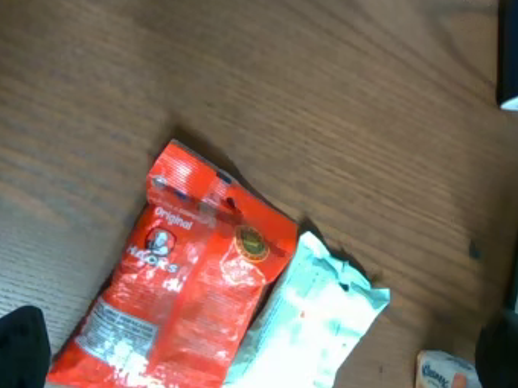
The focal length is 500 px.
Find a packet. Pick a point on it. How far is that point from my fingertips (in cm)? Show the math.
Where the fingertips would meet: at (254, 335), depth ~ 9.5 cm
Packet: at (150, 352), depth ~ 29.7 cm
Ahead = object depth - fingertip depth = 29.7 - 9.5 = 20.2 cm
Right of the fingertips ~ -6.5 cm
Down from the fingertips ~ 8.2 cm
Straight-line distance = sqrt(ahead**2 + right**2 + down**2) = sqrt(20.2**2 + (-6.5)**2 + 8.2**2) = 22.7 cm
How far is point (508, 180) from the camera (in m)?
0.424
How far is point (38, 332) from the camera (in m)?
0.095
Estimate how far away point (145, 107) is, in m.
0.332
